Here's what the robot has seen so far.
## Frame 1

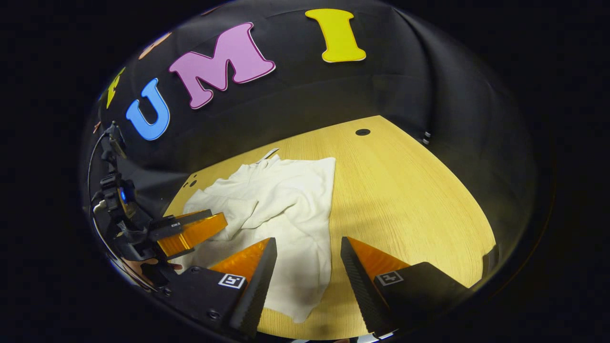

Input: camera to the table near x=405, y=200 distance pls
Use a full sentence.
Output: Along the camera's viewing axis, the table near x=405, y=200 is 248 millimetres out.
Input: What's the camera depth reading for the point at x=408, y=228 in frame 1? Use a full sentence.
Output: Relative to the camera, the point at x=408, y=228 in frame 1 sits at a depth of 204 millimetres.
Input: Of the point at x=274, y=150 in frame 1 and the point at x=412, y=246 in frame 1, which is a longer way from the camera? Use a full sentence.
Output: Ranking the point at x=274, y=150 in frame 1 and the point at x=412, y=246 in frame 1 by depth, the farther comes out as the point at x=274, y=150 in frame 1.
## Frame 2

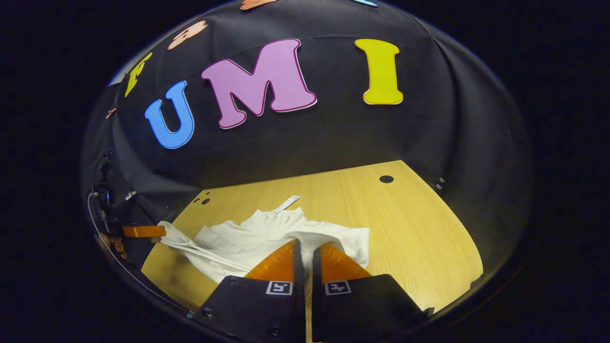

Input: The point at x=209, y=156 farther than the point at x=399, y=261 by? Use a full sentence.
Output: The camera's distance to the point at x=209, y=156 is greater than its distance to the point at x=399, y=261 by 306 millimetres.
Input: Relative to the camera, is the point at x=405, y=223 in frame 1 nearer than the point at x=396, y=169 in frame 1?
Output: yes
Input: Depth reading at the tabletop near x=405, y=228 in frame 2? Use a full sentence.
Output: The camera is separated from the tabletop near x=405, y=228 in frame 2 by 304 millimetres.
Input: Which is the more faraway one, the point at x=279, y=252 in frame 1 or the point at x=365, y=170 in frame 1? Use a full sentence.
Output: Between the point at x=279, y=252 in frame 1 and the point at x=365, y=170 in frame 1, the one lying at greater depth is the point at x=365, y=170 in frame 1.
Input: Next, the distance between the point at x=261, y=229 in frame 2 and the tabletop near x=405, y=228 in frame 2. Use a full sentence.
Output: The vector from the point at x=261, y=229 in frame 2 to the tabletop near x=405, y=228 in frame 2 has a length of 401 millimetres.
